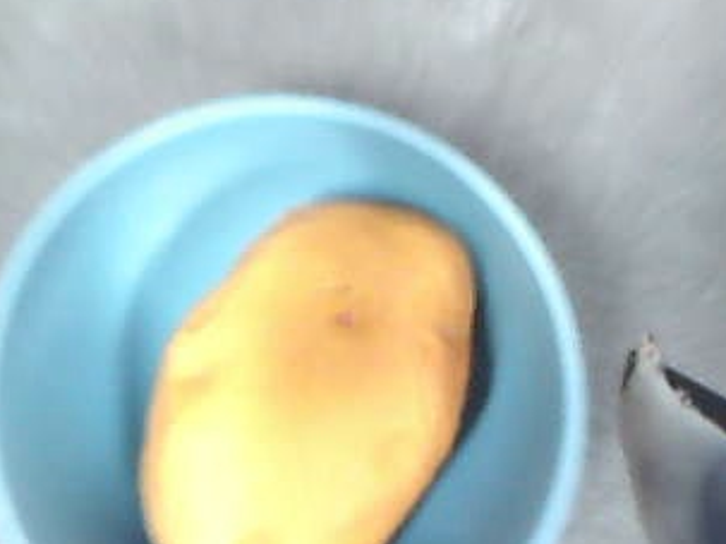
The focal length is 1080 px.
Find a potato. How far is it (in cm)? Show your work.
Pixel: (310, 391)
Opposite edges: (185, 319), (422, 490)
Span in pixels = sqrt((422 - 185)^2 + (490 - 319)^2) = 292 px
True span ≈ 6.1 cm
Depth = focal length * true span / span in pixels = 1080 * 6.1 / 292 = 22.6 cm
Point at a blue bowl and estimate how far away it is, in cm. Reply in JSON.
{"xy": [154, 221], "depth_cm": 25.3}
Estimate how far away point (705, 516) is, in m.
0.11
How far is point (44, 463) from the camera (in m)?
0.23
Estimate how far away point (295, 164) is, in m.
0.25
